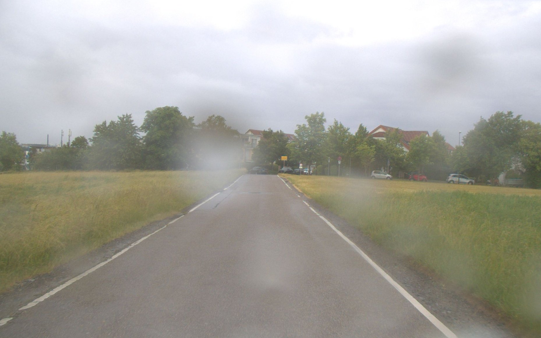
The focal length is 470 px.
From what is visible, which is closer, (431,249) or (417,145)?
(431,249)

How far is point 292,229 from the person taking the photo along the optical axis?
11732mm

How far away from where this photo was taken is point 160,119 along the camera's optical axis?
7463 cm

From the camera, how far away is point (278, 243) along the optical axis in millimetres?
9456

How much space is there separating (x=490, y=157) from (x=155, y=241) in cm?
6935

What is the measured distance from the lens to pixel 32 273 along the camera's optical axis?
6648 mm

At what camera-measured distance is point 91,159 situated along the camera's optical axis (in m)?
72.2

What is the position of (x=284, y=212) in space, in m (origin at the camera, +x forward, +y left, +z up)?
(16.15, -0.48, -1.43)

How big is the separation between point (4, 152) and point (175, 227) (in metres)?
76.0

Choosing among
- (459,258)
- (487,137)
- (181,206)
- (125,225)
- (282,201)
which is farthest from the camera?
(487,137)

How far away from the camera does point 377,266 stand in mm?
7801

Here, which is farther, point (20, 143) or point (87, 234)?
point (20, 143)

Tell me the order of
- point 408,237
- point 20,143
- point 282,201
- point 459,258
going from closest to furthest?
point 459,258, point 408,237, point 282,201, point 20,143

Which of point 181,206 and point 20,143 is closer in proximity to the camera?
point 181,206

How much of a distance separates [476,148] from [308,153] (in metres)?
25.3

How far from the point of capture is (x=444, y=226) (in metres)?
9.64

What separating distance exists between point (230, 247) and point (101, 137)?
219ft

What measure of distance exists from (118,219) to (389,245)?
6.60 metres

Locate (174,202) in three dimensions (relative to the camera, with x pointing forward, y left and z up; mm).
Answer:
(17435, 3535, -1174)

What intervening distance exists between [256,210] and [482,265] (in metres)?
10.7

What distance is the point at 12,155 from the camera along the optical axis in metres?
76.9

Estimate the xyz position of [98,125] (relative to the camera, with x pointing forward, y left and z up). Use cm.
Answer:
(7263, 2643, 638)

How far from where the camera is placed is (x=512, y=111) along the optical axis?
6900cm
